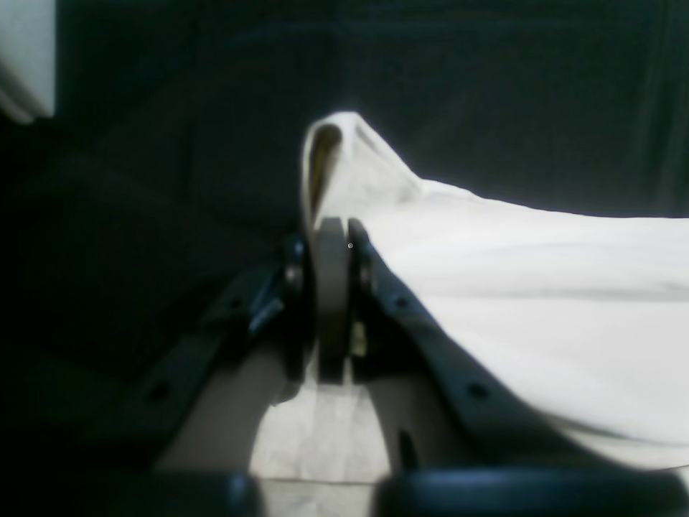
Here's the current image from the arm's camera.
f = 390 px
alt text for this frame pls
A dark robot gripper in front of folded white fabric against a dark background.

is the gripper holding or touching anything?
The gripper's fingertips appear to be at the white fabric, but it's not clear whether they're gripping it.

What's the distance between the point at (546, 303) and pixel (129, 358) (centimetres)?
24.1

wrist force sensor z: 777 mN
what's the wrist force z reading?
The wrist force z reading is 777 mN.

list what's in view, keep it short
white fabric, dark gripper, dark background

